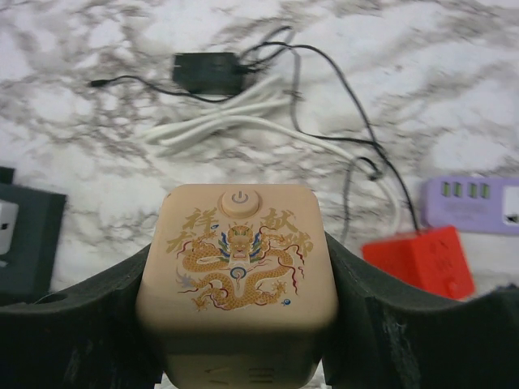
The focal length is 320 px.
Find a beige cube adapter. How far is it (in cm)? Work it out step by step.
Pixel: (237, 299)
Endpoints: (140, 286), (334, 286)
Span in the image = 334 − 140 = 194 px
True span ≈ 5.6 cm
Depth = focal length × true span / span in the image = 320 × 5.6 / 194 = 9.2 cm
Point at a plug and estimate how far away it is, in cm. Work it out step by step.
Pixel: (8, 208)
Endpoints: (9, 203), (9, 250)
Span in the image = 250 − 203 = 47 px
True span ≈ 6.3 cm
Depth = focal length × true span / span in the image = 320 × 6.3 / 47 = 42.9 cm
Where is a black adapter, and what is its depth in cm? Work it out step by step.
Pixel: (204, 73)
Endpoints: (173, 74), (245, 74)
Span in the image = 245 − 173 = 72 px
True span ≈ 8.0 cm
Depth = focal length × true span / span in the image = 320 × 8.0 / 72 = 35.6 cm
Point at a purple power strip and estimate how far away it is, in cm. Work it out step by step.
Pixel: (473, 204)
Endpoints: (470, 231), (472, 177)
Span in the image = √((472 − 470)² + (231 − 177)²) = 54 px
True span ≈ 4.8 cm
Depth = focal length × true span / span in the image = 320 × 4.8 / 54 = 28.4 cm
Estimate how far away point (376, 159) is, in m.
0.33
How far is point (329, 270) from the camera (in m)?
0.10
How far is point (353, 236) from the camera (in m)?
0.33
